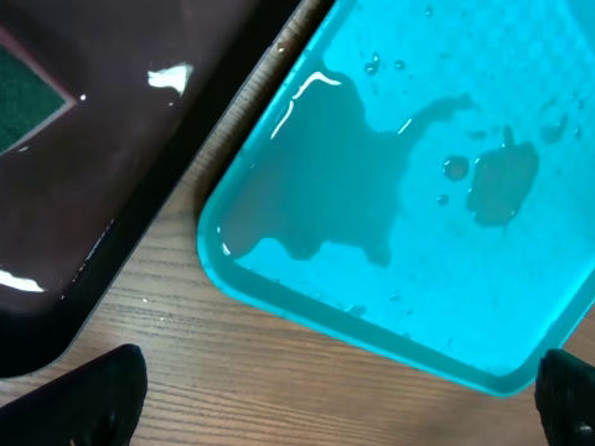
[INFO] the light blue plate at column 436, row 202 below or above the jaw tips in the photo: Above
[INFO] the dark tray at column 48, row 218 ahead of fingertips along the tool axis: 10.4 cm
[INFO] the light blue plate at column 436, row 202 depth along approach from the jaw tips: 20.5 cm
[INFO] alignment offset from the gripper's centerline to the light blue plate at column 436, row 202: Right: 7.2 cm, then down: 4.5 cm
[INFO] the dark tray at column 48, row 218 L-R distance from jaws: Left: 14.1 cm
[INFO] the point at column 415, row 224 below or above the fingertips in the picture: Above
